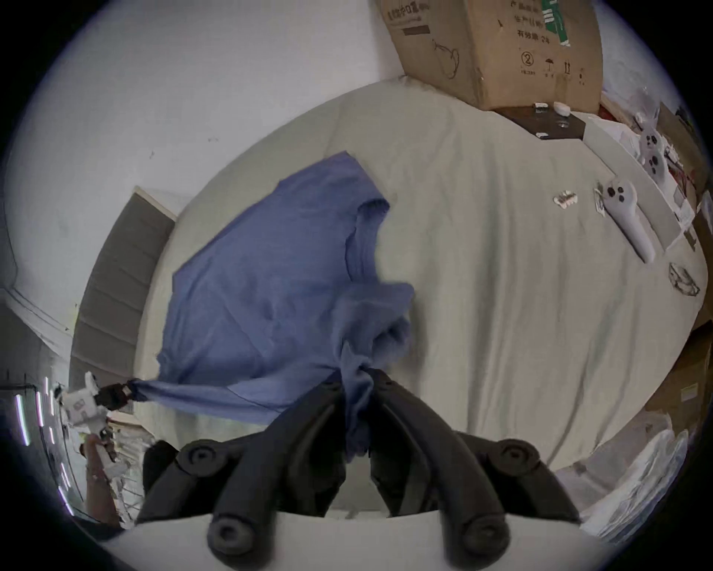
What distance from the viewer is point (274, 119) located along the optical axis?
707mm

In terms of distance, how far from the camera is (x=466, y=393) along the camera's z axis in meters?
0.166

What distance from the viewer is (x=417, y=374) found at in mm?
192

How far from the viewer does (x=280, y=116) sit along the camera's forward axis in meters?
0.702

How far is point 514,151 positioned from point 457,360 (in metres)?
0.349

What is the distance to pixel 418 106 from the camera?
0.404 meters

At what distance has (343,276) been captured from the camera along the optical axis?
26.9cm

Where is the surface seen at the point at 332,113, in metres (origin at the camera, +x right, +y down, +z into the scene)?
(-0.086, -0.620, 0.592)

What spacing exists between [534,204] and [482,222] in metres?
0.088

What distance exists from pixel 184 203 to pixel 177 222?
169 mm

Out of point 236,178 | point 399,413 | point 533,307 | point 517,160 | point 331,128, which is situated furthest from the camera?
point 236,178

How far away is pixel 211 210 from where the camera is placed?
2.206 feet

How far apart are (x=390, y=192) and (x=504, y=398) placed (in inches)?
12.02

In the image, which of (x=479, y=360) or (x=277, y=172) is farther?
(x=277, y=172)

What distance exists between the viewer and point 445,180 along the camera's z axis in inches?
10.57

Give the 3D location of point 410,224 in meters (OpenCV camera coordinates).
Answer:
(0.070, -0.080, 0.262)

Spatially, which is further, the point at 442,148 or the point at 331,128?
the point at 331,128

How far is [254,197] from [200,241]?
0.289m

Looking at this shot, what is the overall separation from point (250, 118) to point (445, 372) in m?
1.109

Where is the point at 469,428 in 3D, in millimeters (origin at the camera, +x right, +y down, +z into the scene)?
(107, 135, 151)

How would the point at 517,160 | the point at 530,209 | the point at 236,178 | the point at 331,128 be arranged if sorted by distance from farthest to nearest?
the point at 236,178 > the point at 331,128 > the point at 517,160 > the point at 530,209

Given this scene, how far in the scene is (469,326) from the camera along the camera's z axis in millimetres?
188
